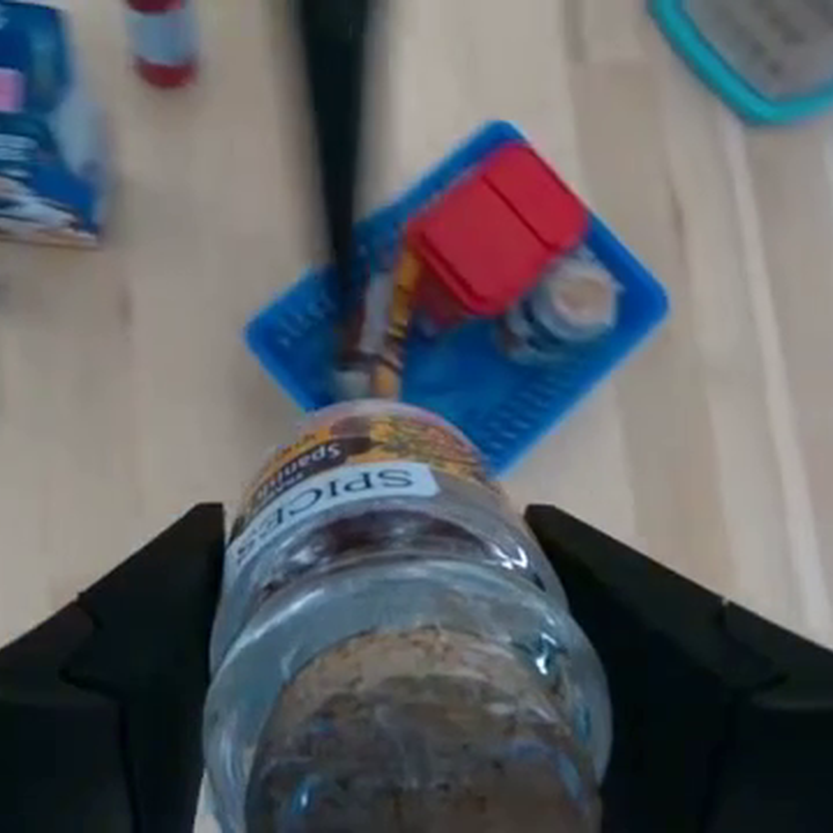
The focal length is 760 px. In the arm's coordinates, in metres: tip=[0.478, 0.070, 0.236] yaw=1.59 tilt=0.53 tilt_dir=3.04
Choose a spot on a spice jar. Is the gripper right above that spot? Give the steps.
Spice jar: pixel (396, 616)
Spot straight below the gripper: (383, 542)
Error right in the picture ≈ -0.006 m
Error up in the picture ≈ -0.007 m
Picture right, in the arm's axes = (cos(yaw), sin(yaw)) = (cos(1.59), sin(1.59)) = (-0.019, 1.000)
Picture up, in the arm's axes = (-sin(yaw), cos(yaw)) = (-1.000, -0.019)
Move = error right × picture right + error up × picture up = -0.006 × (-0.019, 1.000) + (-0.007) × (-1.000, -0.019) = (0.007, -0.006) m
Target = tip + move = (0.478, 0.070) + (0.007, -0.006) = (0.485, 0.064) m
Distance to move = √(0.007² + (-0.006)²) = 0.009 m
Lined up (within 0.02 m)? 0.009 < 0.02, so yes
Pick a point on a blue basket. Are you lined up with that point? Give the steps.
Blue basket: pixel (595, 352)
Spot straight below the gripper: (383, 542)
Error right in the picture ≈ 0.127 m
Error up in the picture ≈ 0.082 m
Picture right, in the arm's axes = (cos(yaw), sin(yaw)) = (cos(1.59), sin(1.59)) = (-0.019, 1.000)
Picture up, in the arm's axes = (-sin(yaw), cos(yaw)) = (-1.000, -0.019)
Move = error right × picture right + error up × picture up = 0.127 × (-0.019, 1.000) + 0.082 × (-1.000, -0.019) = (-0.084, 0.125) m
Target = tip + move = (0.478, 0.070) + (-0.084, 0.125) = (0.394, 0.195) m
Distance to move = √((-0.084)² + 0.125²) = 0.151 m
Lined up (within 0.02 m)? 0.151 ≥ 0.02, so no
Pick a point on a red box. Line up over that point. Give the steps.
Red box: pixel (496, 234)
Spot straight below the gripper: (383, 542)
Error right in the picture ≈ 0.072 m
Error up in the picture ≈ 0.119 m
Picture right, in the arm's axes = (cos(yaw), sin(yaw)) = (cos(1.59), sin(1.59)) = (-0.019, 1.000)
Picture up, in the arm's axes = (-sin(yaw), cos(yaw)) = (-1.000, -0.019)
Move = error right × picture right + error up × picture up = 0.072 × (-0.019, 1.000) + 0.119 × (-1.000, -0.019) = (-0.120, 0.070) m
Target = tip + move = (0.478, 0.070) + (-0.120, 0.070) = (0.358, 0.140) m
Distance to move = √((-0.120)² + 0.070²) = 0.139 m
Lined up already (within 0.02 m)? 0.139 ≥ 0.02, so no
